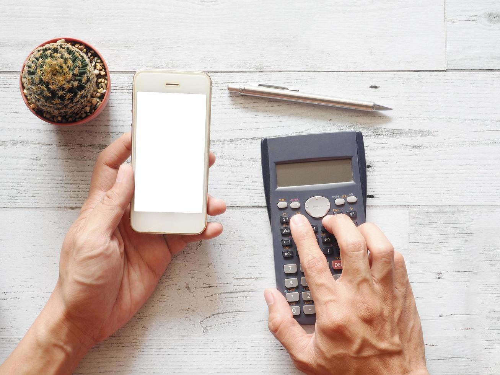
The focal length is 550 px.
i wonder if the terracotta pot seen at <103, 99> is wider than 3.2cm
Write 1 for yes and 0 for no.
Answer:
1
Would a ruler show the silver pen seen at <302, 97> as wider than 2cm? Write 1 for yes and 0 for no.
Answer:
0
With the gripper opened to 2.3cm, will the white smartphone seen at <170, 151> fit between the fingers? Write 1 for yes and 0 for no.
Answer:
0
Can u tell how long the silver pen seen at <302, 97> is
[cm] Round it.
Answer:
14
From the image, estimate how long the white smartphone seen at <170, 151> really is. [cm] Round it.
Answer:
12
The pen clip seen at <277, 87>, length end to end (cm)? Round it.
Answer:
3
